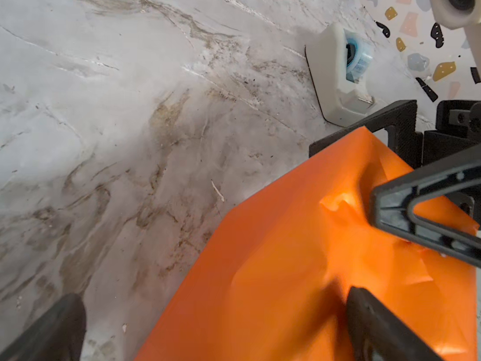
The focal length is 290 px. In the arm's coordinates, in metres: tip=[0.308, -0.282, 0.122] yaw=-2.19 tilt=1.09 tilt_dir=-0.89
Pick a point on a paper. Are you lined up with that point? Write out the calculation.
Paper: at (280, 298)
Where the gripper would land if lowered straight down: (135, 319)
Error right in the image ≈ 0.017 m
Error up in the image ≈ 0.002 m
Image right, in the arm's axes = (cos(yaw), sin(yaw)) = (cos(-2.19), sin(-2.19)) = (-0.580, -0.814)
Image up, in the arm's axes = (-sin(yaw), cos(yaw)) = (0.814, -0.580)
Move = error right · image right + error up · image up = 0.017 · (-0.580, -0.814) + 0.002 · (0.814, -0.580) = (-0.008, -0.015) m
Target = tip + move = (0.308, -0.282) + (-0.008, -0.015) = (0.300, -0.297) m
Length of the move = √((-0.008)² + (-0.015)²) = 0.017 m
Lined up (within 0.02 m)? 0.017 < 0.02, so yes
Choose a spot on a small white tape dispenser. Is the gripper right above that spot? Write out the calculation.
Small white tape dispenser: at (343, 70)
Where the gripper would land if lowered straight down: (135, 319)
Error right in the image ≈ 0.203 m
Error up in the image ≈ 0.241 m
Image right, in the arm's axes = (cos(yaw), sin(yaw)) = (cos(-2.19), sin(-2.19)) = (-0.580, -0.814)
Image up, in the arm's axes = (-sin(yaw), cos(yaw)) = (0.814, -0.580)
Move = error right · image right + error up · image up = 0.203 · (-0.580, -0.814) + 0.241 · (0.814, -0.580) = (0.078, -0.305) m
Target = tip + move = (0.308, -0.282) + (0.078, -0.305) = (0.386, -0.587) m
Length of the move = √(0.078² + (-0.305)²) = 0.315 m
Lined up (within 0.02 m)? 0.315 ≥ 0.02, so no
